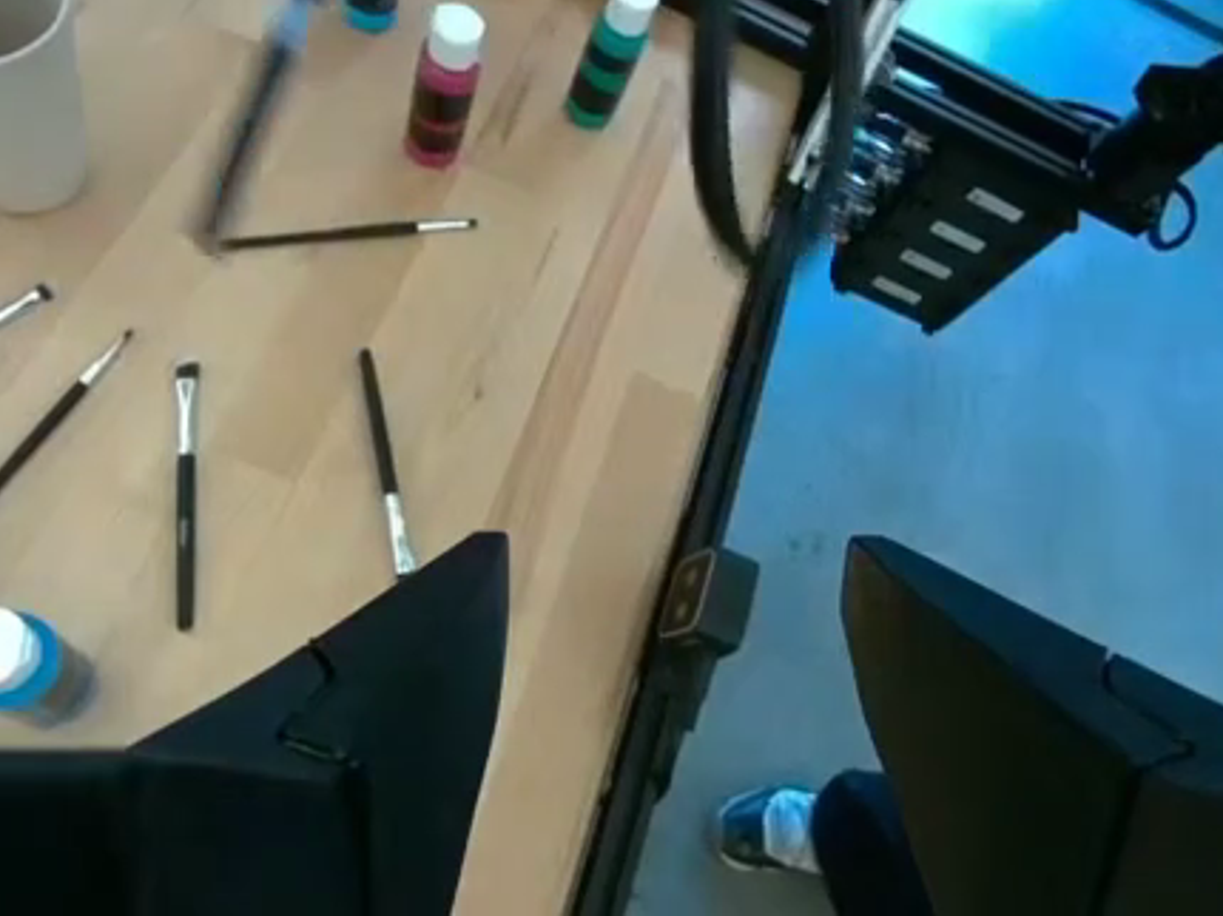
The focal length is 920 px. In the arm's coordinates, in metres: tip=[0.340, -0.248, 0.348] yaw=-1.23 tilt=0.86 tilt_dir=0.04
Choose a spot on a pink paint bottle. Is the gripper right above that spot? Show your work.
Pink paint bottle: at (456, 29)
Spot straight below the gripper: (355, 792)
Error right in the image ≈ 0.000 m
Error up in the image ≈ 0.358 m
Image right, in the arm's axes = (cos(yaw), sin(yaw)) = (cos(-1.23), sin(-1.23)) = (0.334, -0.942)
Image up, in the arm's axes = (-sin(yaw), cos(yaw)) = (0.942, 0.334)
Move = error right · image right + error up · image up = 0.000 · (0.334, -0.942) + 0.358 · (0.942, 0.334) = (0.337, 0.120) m
New position = tip + move = (0.340, -0.248) + (0.337, 0.120) = (0.677, -0.128) m
Length of the move = √(0.337² + 0.120²) = 0.358 m
Lined up (within 0.02 m)? 0.358 ≥ 0.02, so no
